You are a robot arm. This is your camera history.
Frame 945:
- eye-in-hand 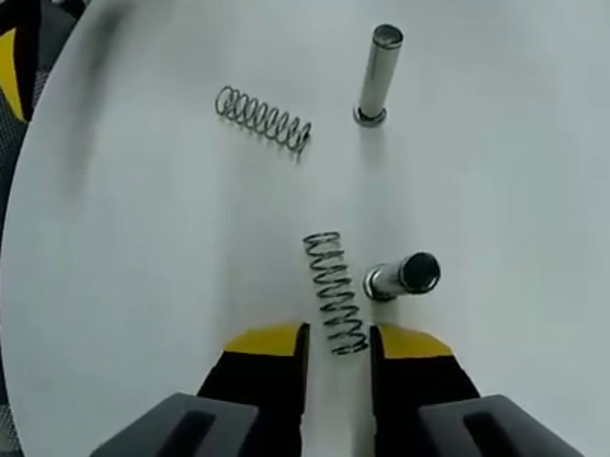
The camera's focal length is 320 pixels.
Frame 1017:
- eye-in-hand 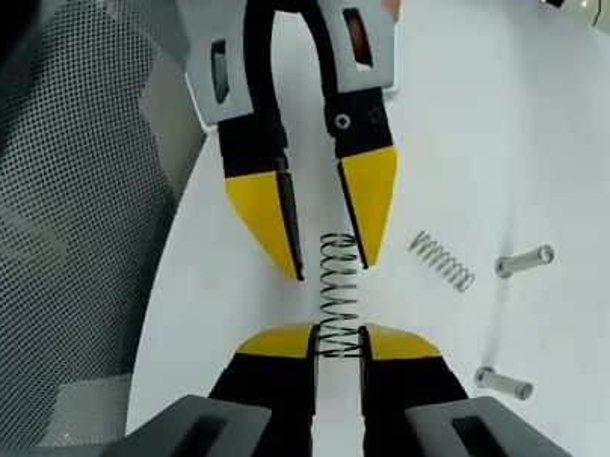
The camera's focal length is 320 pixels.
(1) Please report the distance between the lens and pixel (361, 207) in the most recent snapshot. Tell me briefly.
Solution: I'd estimate 0.117 m.
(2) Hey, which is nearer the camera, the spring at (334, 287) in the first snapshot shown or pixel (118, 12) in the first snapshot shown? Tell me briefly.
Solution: The spring at (334, 287) in the first snapshot shown, by the look of it.
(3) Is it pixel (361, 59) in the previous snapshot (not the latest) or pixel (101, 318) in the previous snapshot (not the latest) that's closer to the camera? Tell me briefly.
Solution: Pixel (101, 318) in the previous snapshot (not the latest).
